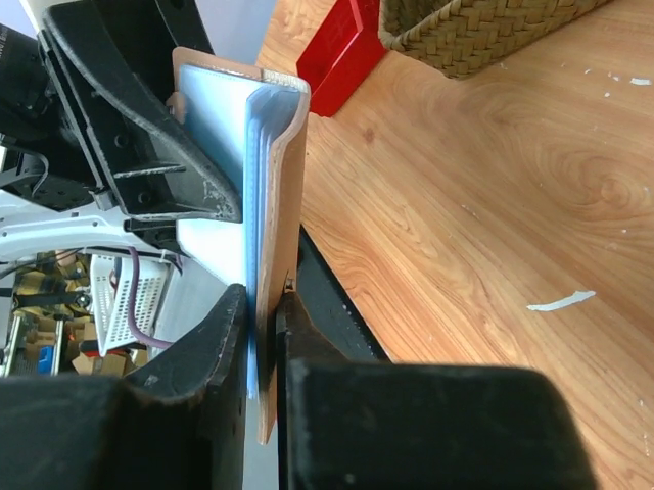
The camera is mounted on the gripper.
what is distance of pixel (161,55) to the camera
Use centimeters.
19.8cm

What's the spatial distance between pixel (65,42) and pixel (343,205) (centimeters)?
26.7cm

Work out how far pixel (167,441) is from the camera's viewpoint. Use centimeters.
5.0cm

In this picture, how far from the camera is pixel (567,396) (centimeters)?
21.7cm

Depth check: is pixel (242,51) in front of pixel (65,42) from the camera's point of view? (Y/N)
N

Which is more close to camera, pixel (343,205) or pixel (570,305)?
Pixel (570,305)

Any idea how far pixel (167,441) is from pixel (242,51) (centimeters)?
71.6cm

